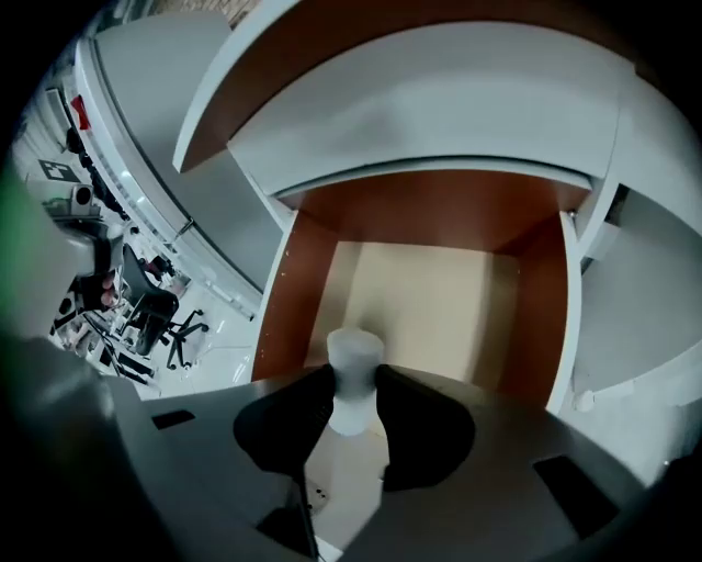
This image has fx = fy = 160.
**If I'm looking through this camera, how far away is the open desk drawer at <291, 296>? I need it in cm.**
23.2 cm.

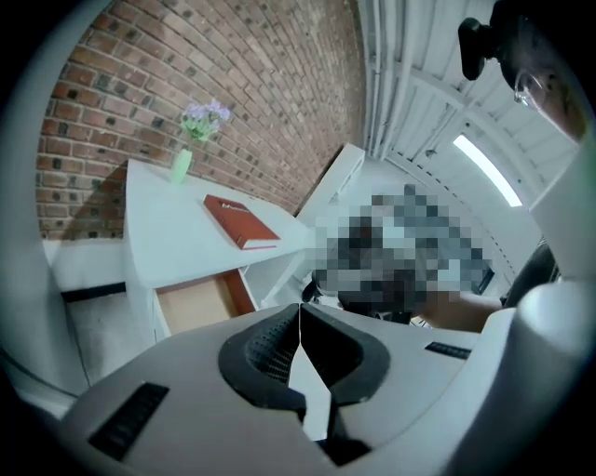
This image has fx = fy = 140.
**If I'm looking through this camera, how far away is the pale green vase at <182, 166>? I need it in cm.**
39.3 cm.

